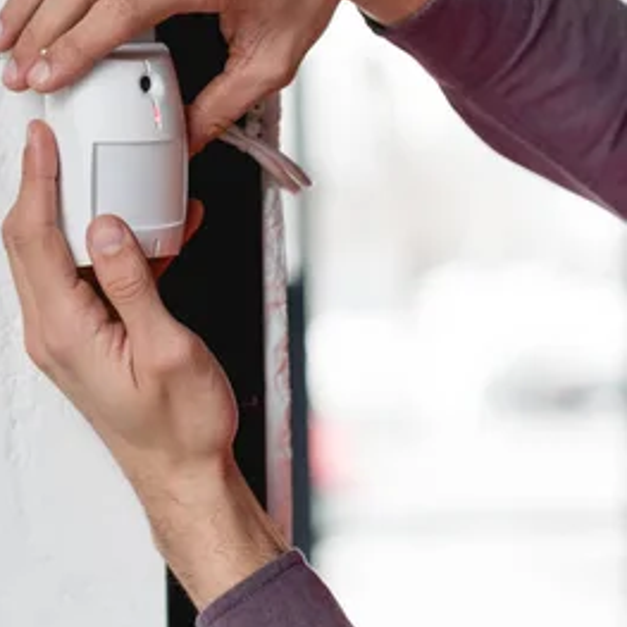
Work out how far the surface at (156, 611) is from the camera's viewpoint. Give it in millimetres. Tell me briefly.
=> 1117 millimetres.
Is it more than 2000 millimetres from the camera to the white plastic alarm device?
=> No
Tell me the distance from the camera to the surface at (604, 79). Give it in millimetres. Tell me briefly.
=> I'd estimate 1210 millimetres.
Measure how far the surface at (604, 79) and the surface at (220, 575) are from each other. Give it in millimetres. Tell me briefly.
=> I get 369 millimetres.
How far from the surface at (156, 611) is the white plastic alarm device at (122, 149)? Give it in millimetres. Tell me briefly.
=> roughly 249 millimetres
